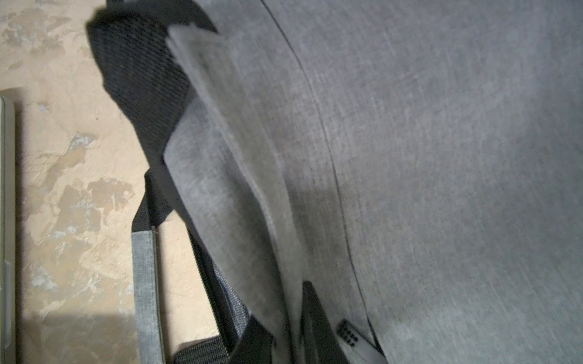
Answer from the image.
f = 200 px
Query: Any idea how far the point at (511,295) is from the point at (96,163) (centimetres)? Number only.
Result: 29.2
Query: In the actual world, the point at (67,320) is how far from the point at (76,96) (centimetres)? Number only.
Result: 17.0
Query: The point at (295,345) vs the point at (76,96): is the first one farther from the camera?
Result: No
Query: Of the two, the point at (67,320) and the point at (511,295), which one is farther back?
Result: point at (67,320)
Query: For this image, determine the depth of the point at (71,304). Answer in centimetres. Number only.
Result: 15.4
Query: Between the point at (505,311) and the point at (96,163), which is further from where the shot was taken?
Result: point at (96,163)
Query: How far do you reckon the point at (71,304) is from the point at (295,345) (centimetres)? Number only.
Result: 19.4
